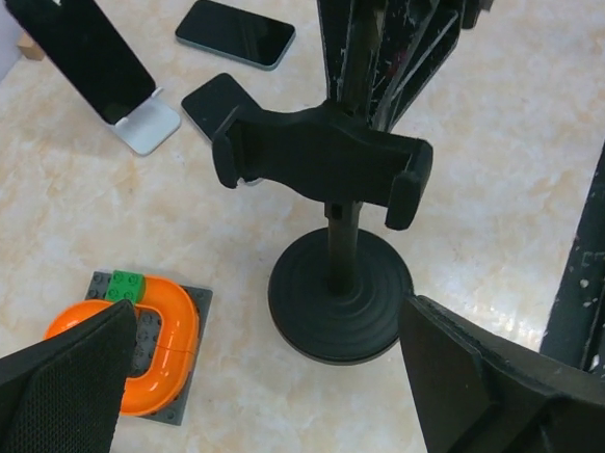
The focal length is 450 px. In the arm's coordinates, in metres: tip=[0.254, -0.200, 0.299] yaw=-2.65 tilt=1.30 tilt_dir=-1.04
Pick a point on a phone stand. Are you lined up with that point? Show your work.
Phone stand: at (324, 150)
Spot straight below the gripper: (321, 398)
Offset right in the picture ~ 0.021 m
Offset up in the picture ~ 0.058 m
Picture right, in the arm's axes = (cos(yaw), sin(yaw)) = (cos(-2.65), sin(-2.65)) = (-0.882, -0.472)
Picture up, in the arm's axes = (-sin(yaw), cos(yaw)) = (0.472, -0.882)
Move = offset right * picture right + offset up * picture up = 0.021 * (-0.882, -0.472) + 0.058 * (0.472, -0.882) = (0.009, -0.061) m
Target = tip + move = (0.254, -0.200) + (0.009, -0.061) = (0.263, -0.261) m
Length of the move = sqrt(0.009**2 + (-0.061)**2) = 0.062 m
Lined up (within 0.02 m)? 0.062 >= 0.02, so no
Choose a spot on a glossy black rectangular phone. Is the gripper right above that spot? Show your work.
Glossy black rectangular phone: at (68, 25)
Spot straight below the gripper: (321, 398)
Offset right in the picture ~ -0.220 m
Offset up in the picture ~ 0.330 m
Picture right, in the arm's axes = (cos(yaw), sin(yaw)) = (cos(-2.65), sin(-2.65)) = (-0.882, -0.472)
Picture up, in the arm's axes = (-sin(yaw), cos(yaw)) = (0.472, -0.882)
Move = offset right * picture right + offset up * picture up = -0.220 * (-0.882, -0.472) + 0.330 * (0.472, -0.882) = (0.350, -0.187) m
Target = tip + move = (0.254, -0.200) + (0.350, -0.187) = (0.604, -0.387) m
Length of the move = sqrt(0.350**2 + (-0.187)**2) = 0.397 m
Lined up (within 0.02 m)? 0.397 >= 0.02, so no
